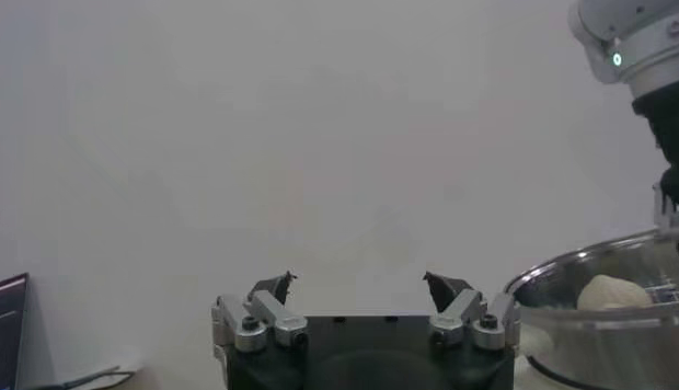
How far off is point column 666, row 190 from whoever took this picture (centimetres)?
~31.7 cm

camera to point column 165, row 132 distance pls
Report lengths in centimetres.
~72.6 cm

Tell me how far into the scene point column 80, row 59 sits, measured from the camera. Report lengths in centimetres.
~73.5 cm

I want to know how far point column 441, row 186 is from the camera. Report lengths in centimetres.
~70.6 cm

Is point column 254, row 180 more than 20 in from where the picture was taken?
yep

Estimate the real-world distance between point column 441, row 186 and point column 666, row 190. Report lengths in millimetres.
~399 mm

